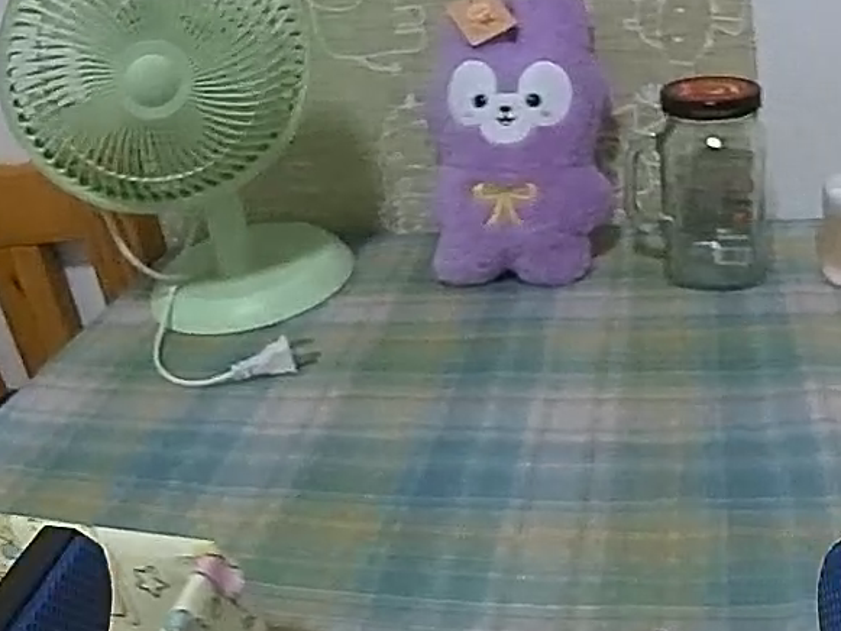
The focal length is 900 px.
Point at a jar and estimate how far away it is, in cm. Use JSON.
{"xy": [705, 223], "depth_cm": 60.4}
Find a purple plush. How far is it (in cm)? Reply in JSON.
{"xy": [521, 104], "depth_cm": 63.2}
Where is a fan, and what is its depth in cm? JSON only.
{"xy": [151, 52], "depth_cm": 53.0}
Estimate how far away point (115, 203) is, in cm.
59.6
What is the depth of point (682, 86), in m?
0.598
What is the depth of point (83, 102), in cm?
54.3
